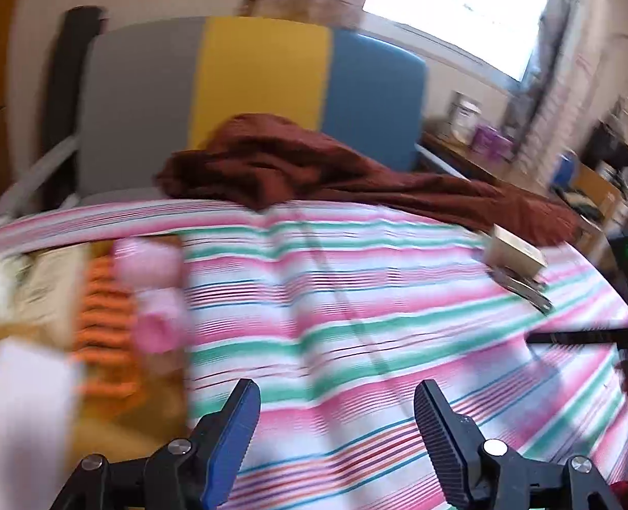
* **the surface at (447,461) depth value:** 0.067 m.
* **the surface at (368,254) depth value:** 0.385 m.
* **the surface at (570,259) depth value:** 0.590 m.
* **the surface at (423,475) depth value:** 0.170 m.
